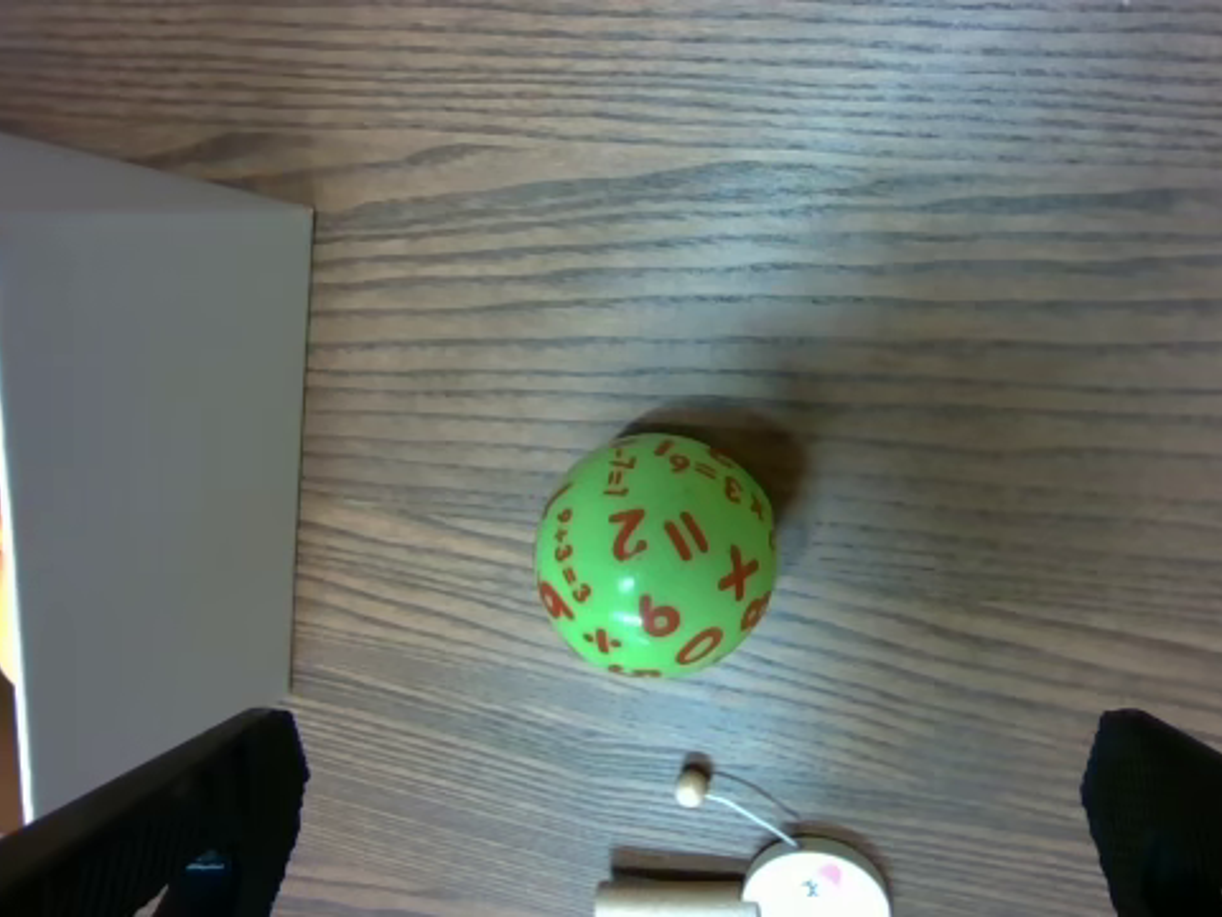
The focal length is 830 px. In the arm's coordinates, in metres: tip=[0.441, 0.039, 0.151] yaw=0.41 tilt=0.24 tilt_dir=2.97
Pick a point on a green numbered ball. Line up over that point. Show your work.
Green numbered ball: pixel (658, 513)
Where the gripper would land: (792, 420)
Offset right in the picture ≈ -0.026 m
Offset up in the picture ≈ -0.010 m
Picture right, in the arm's axes = (cos(yaw), sin(yaw)) = (cos(0.41), sin(0.41)) = (0.917, 0.399)
Picture up, in the arm's axes = (-sin(yaw), cos(yaw)) = (-0.399, 0.917)
Move = offset right · picture right + offset up · picture up = -0.026 · (0.917, 0.399) + (-0.010) · (-0.399, 0.917) = (-0.020, -0.020) m
Target = tip + move = (0.441, 0.039) + (-0.020, -0.020) = (0.421, 0.019) m
Length of the move = √((-0.020)² + (-0.020)²) = 0.028 m
Lined up before the move (within 0.02 m)? 0.028 ≥ 0.02, so no
